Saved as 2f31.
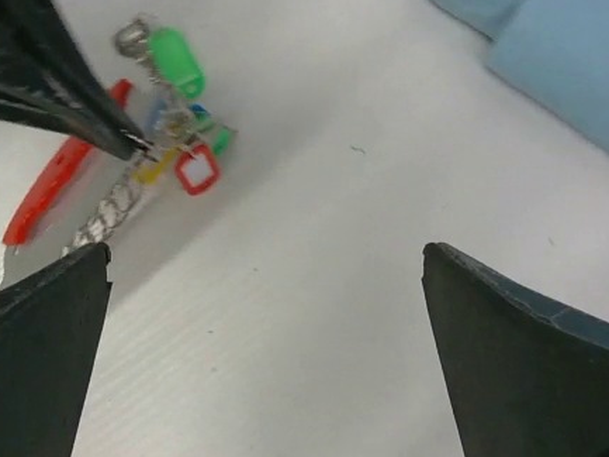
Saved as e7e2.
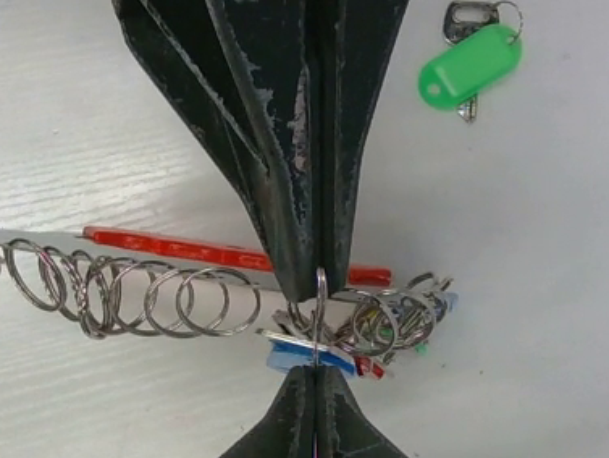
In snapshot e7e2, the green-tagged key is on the right.
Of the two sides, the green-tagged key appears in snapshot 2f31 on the left.
